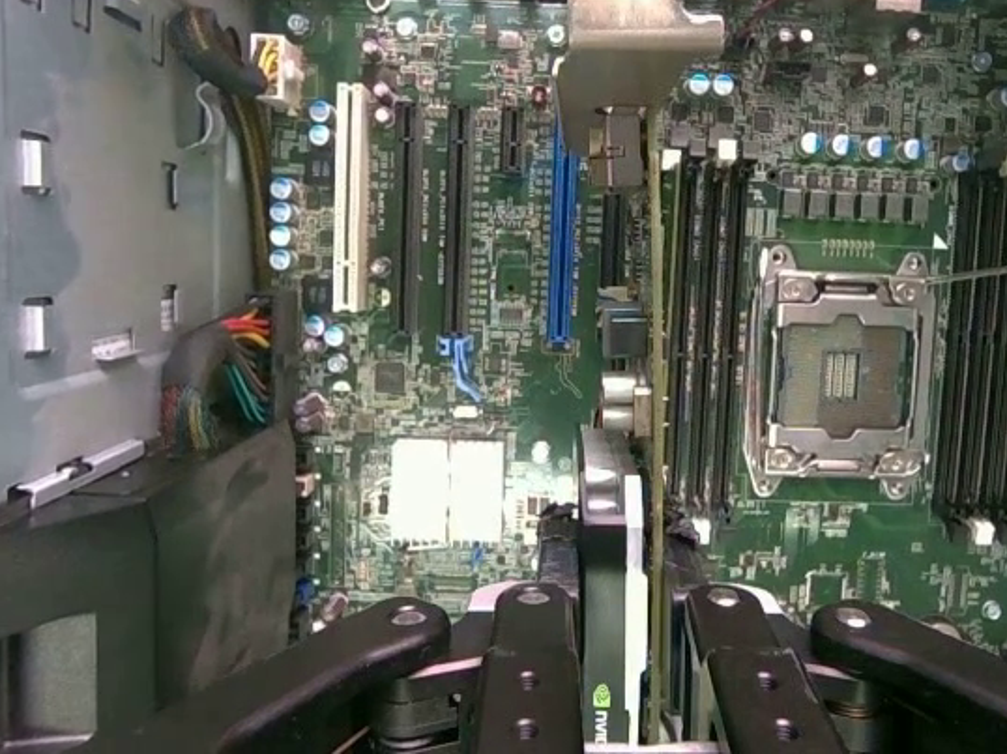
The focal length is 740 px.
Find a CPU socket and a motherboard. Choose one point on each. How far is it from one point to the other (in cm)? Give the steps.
CPU socket: at (839, 343), depth ≈ 29.8 cm
Motherboard: at (861, 156), depth ≈ 29.3 cm
Gap across the image ≈ 7.5 cm
Depth gap = 29.8 − 29.3 = 0.5 cm
Straight-line distance = √(gap across the image² + depth gap²) = √(7.5² + 0.5²) = 7.5 cm
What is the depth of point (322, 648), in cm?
9.0
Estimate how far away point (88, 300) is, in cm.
19.2
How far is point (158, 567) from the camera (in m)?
0.183
